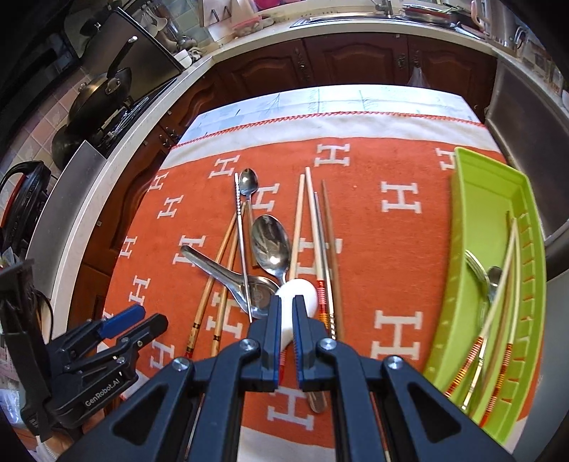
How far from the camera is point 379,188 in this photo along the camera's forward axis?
9.08 inches

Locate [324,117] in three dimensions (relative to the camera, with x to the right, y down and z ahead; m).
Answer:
(0.064, -0.211, 0.313)

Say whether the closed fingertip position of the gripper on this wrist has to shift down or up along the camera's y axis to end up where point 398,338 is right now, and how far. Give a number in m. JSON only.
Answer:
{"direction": "down", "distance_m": 0.047}

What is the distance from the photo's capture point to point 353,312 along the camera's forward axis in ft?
0.61

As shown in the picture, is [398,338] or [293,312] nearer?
[293,312]

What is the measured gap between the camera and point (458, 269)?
5.37 inches

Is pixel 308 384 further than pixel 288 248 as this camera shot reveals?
No

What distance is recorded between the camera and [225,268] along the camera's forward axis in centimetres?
22.6

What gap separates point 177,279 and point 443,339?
30.0cm

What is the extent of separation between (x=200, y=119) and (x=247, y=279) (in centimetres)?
48.2

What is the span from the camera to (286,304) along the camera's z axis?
0.19 m

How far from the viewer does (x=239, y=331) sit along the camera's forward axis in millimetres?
208

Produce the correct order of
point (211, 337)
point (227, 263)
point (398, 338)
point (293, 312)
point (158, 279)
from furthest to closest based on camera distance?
point (158, 279)
point (227, 263)
point (211, 337)
point (398, 338)
point (293, 312)

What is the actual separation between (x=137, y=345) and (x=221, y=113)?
51.2 cm

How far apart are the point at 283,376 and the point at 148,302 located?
217mm

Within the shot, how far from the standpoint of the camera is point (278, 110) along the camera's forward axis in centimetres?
36.9

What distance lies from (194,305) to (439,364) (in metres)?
0.25

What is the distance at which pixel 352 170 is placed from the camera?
25.1 centimetres

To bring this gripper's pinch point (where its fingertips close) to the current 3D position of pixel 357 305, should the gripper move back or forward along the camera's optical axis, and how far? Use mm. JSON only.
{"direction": "forward", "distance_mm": 58}

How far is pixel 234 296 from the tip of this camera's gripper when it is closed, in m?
0.10

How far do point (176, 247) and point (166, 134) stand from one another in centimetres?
41.6

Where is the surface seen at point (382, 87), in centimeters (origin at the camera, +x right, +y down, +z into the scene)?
(19.8, -32.1, 32.7)

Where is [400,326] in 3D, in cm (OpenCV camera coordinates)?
(10.4, 7.4, 16.6)

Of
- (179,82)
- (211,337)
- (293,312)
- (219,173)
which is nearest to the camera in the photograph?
(293,312)

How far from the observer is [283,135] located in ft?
1.05

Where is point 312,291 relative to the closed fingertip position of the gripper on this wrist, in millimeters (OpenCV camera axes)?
(24, 7, 69)
